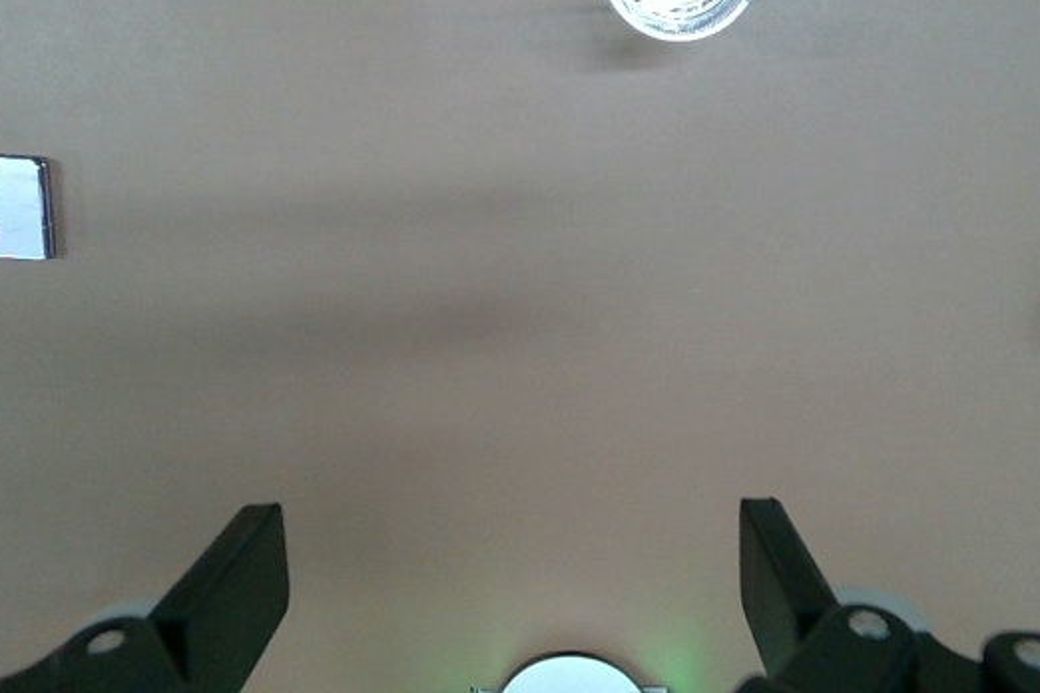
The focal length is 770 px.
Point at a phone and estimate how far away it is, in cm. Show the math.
Location: (0, 208)
Edges: (1, 154), (1, 257)
Apparent span = 257 - 154 = 103 px
Actual span ≈ 8.7 cm
Depth = focal length × actual span / apparent span = 770 × 8.7 / 103 = 65.0 cm
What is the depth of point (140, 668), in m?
0.098
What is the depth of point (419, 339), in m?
0.657
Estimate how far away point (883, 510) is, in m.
0.680
